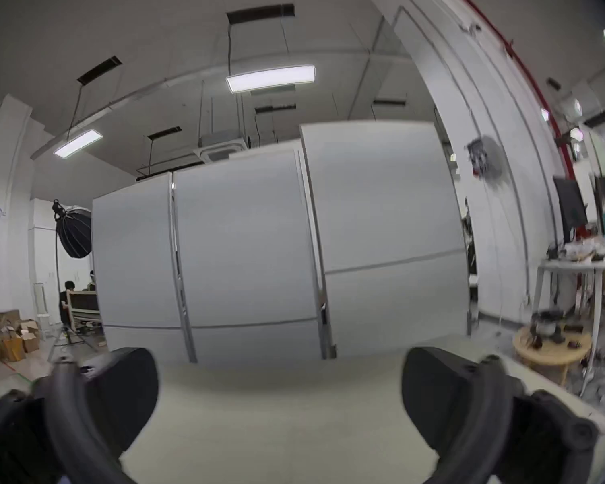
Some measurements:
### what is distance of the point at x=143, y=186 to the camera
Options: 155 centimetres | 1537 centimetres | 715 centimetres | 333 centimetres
155 centimetres

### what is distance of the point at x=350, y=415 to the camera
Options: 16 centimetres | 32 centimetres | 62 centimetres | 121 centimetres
62 centimetres

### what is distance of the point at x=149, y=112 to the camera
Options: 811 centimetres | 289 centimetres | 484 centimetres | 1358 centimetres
484 centimetres

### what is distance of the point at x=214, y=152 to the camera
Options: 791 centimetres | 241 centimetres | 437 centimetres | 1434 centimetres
437 centimetres

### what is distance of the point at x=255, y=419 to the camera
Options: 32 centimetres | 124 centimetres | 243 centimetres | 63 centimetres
63 centimetres

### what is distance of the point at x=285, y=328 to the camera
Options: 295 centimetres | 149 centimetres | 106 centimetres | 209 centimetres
149 centimetres

